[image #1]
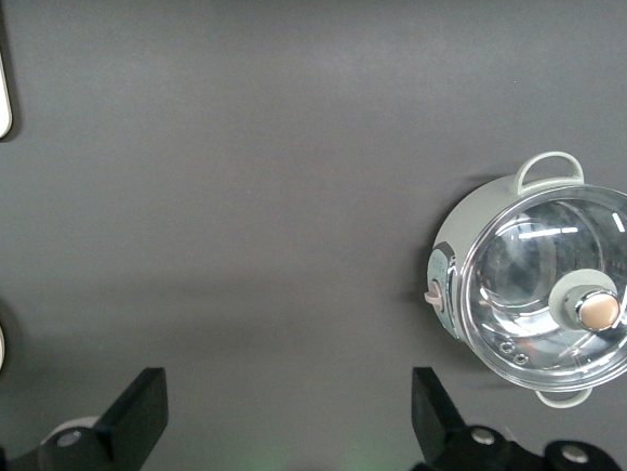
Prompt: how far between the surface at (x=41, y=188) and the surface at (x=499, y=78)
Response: 0.644 m.

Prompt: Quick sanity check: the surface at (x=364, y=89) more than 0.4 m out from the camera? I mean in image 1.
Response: Yes.

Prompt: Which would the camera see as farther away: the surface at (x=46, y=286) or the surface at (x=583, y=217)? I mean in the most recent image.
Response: The surface at (x=46, y=286).

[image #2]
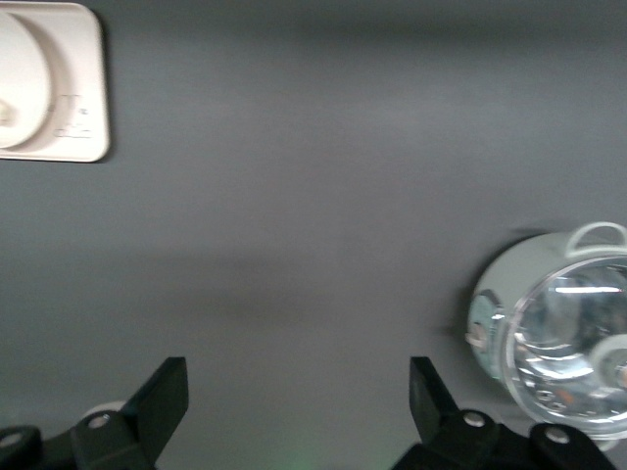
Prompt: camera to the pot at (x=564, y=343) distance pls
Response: 0.550 m.

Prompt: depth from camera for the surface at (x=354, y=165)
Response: 0.560 m.

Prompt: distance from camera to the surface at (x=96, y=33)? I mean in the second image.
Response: 0.540 m.

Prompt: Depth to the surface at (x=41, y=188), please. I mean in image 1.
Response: 0.580 m.

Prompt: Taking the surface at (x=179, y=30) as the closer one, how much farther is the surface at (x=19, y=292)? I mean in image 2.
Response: 0.099 m.

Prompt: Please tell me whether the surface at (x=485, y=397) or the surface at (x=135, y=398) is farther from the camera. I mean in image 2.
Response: The surface at (x=485, y=397).

